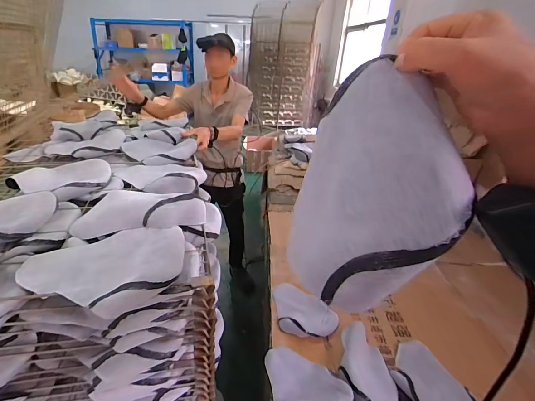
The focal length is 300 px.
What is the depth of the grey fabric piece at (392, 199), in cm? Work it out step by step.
Edge pixels: (376, 57), (376, 306)
Real size ≈ 21.7 cm
Size in pixels = 306 − 57 = 249 px
Depth = focal length × real size / size in pixels = 300 × 21.7 / 249 = 26.1 cm
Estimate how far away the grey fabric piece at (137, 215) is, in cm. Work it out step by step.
Edge pixels: (71, 225), (206, 208)
Real size ≈ 29.1 cm
Size in pixels = √((206 − 71)² + (225 − 208)²) = 136 px
Depth = focal length × real size / size in pixels = 300 × 29.1 / 136 = 64.2 cm
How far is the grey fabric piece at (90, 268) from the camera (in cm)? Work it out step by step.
Edge pixels: (16, 283), (184, 236)
Real size ≈ 30.7 cm
Size in pixels = √((184 − 16)² + (283 − 236)²) = 174 px
Depth = focal length × real size / size in pixels = 300 × 30.7 / 174 = 52.9 cm
